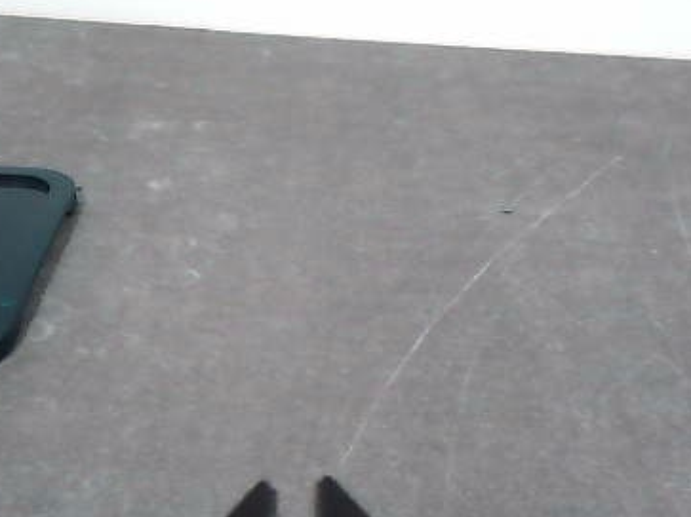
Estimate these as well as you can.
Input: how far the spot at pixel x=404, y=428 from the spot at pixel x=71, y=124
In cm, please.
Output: 30.5 cm
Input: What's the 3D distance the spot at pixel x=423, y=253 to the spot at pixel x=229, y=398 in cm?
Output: 14.4 cm
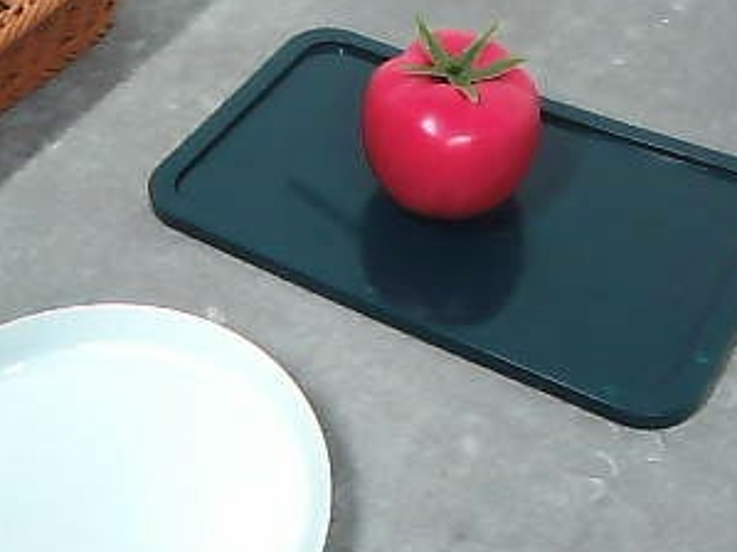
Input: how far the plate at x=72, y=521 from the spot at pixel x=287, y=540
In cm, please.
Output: 8.1 cm
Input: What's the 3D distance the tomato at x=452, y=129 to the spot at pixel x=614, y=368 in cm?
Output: 11.7 cm
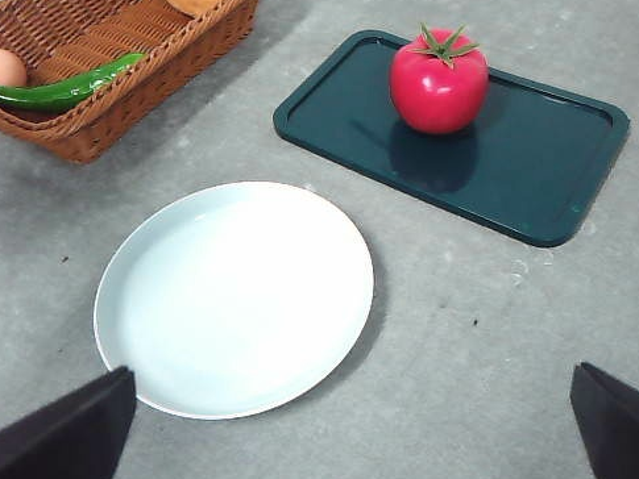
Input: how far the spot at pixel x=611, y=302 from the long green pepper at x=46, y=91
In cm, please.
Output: 46.9 cm
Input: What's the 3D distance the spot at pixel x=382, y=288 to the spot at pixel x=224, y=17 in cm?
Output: 28.5 cm
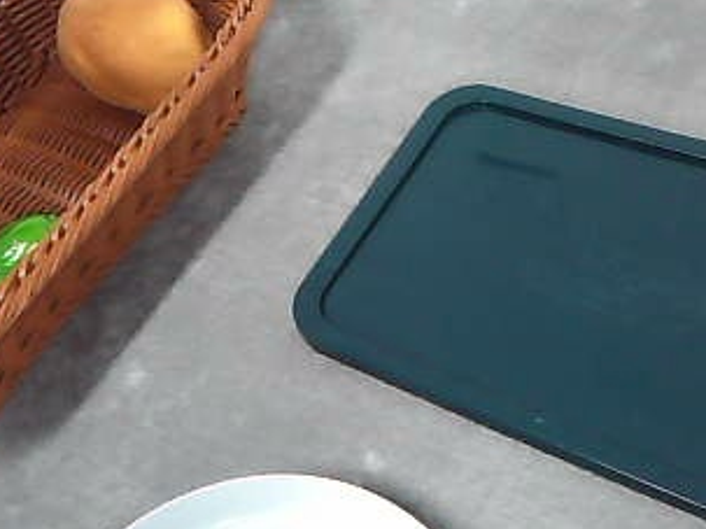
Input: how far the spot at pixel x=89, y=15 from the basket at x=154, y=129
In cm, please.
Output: 8.8 cm
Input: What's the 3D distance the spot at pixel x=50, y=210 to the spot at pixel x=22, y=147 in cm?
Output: 5.6 cm
